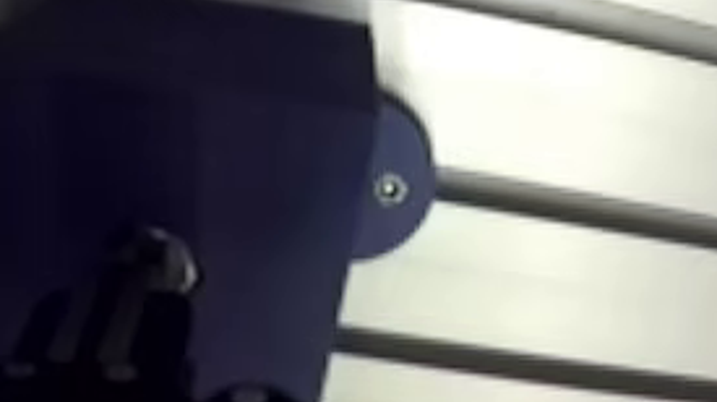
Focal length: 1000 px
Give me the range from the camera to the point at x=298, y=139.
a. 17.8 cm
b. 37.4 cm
a. 17.8 cm
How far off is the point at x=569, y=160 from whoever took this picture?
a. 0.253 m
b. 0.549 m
a. 0.253 m
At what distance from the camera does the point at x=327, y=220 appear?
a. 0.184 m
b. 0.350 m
a. 0.184 m
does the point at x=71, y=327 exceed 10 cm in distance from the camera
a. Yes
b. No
a. Yes
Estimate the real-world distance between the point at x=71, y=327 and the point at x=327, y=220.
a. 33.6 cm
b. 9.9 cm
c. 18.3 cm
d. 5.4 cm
d. 5.4 cm
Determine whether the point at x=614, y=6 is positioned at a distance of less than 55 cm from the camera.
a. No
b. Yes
b. Yes
